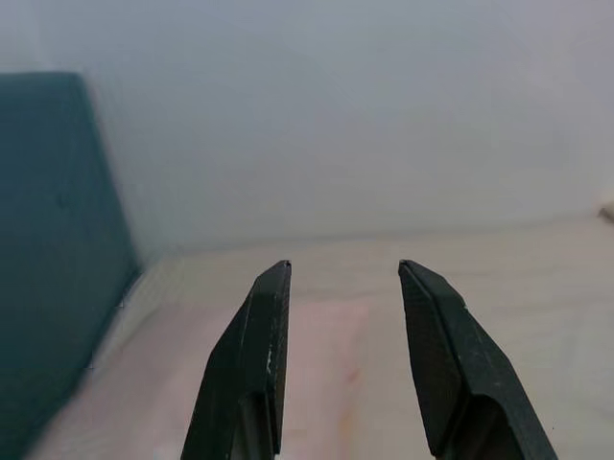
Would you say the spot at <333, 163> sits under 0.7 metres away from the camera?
Nope.

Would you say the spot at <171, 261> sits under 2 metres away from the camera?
Yep.

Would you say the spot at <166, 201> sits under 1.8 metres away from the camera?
Yep.

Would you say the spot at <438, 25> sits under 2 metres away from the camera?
Yep.

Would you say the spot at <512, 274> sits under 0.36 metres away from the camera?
Nope.

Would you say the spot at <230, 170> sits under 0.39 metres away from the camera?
Nope.

